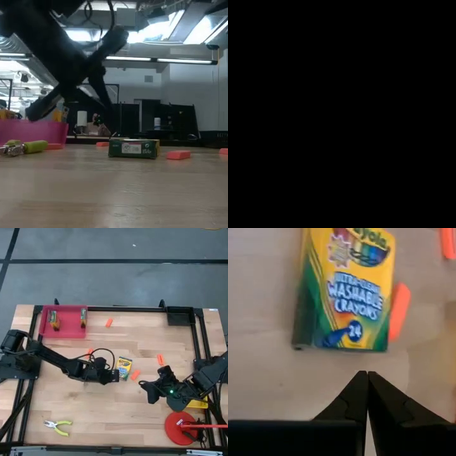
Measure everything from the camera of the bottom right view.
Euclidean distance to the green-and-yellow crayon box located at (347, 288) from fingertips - 6.9 centimeters
